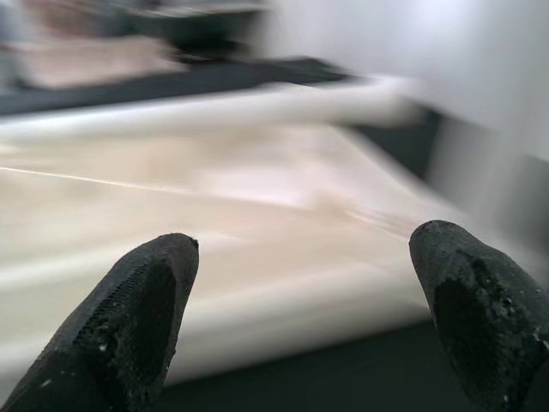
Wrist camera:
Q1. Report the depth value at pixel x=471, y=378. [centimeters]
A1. I'd say 7.0 cm.

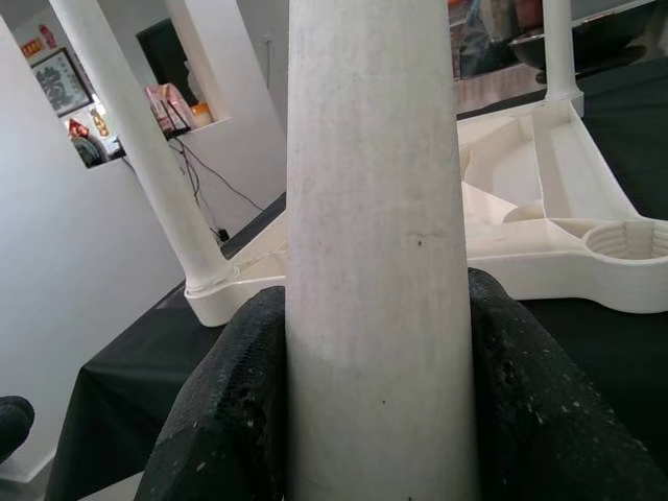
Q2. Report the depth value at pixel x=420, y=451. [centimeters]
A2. I'd say 6.4 cm.

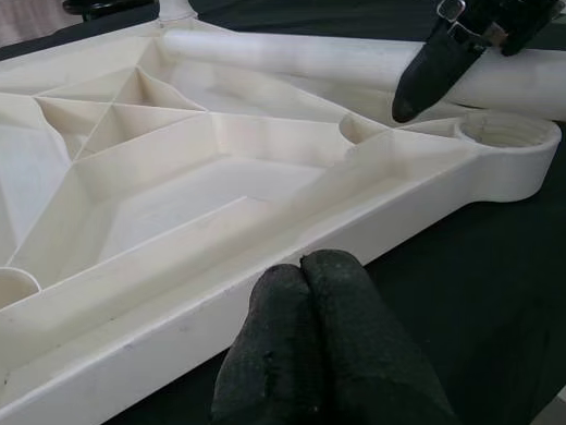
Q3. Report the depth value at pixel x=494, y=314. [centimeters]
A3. I'd say 19.8 cm.

